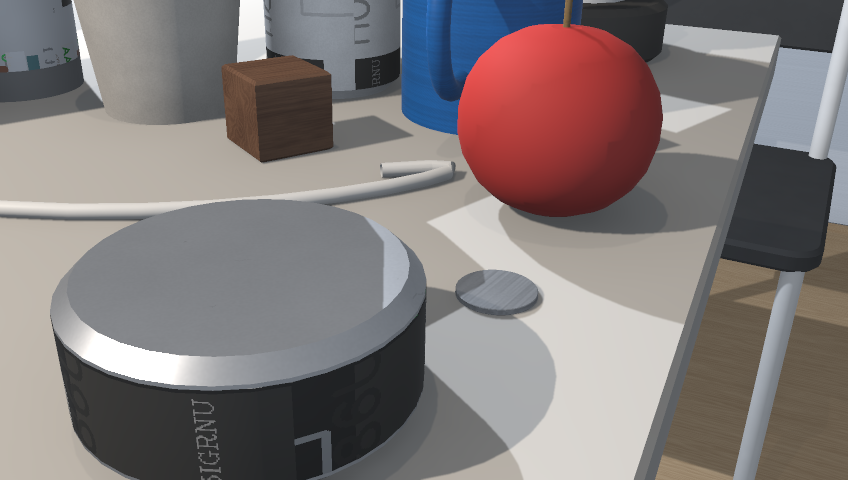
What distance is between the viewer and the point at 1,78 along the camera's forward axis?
418 mm

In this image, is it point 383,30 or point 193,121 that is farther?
point 383,30

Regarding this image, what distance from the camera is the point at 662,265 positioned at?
27.8cm

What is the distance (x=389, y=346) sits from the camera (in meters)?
0.179

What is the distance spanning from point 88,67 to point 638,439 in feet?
1.321

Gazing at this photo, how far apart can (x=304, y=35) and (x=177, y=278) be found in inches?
10.03

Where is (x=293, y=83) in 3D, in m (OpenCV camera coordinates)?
(-0.053, -0.064, 0.348)

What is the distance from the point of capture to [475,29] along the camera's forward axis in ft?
1.211

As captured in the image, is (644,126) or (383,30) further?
(383,30)

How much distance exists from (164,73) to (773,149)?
1239 mm

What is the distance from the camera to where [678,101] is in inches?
17.66

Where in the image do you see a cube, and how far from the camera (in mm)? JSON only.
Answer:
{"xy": [278, 107], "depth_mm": 348}

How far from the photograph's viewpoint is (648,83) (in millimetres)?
284

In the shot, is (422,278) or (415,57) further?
(415,57)

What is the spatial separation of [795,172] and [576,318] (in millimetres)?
1197

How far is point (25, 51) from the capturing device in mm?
417

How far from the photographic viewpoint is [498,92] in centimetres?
28.0

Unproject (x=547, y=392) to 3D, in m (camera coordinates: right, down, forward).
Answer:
(0.031, 0.038, 0.214)
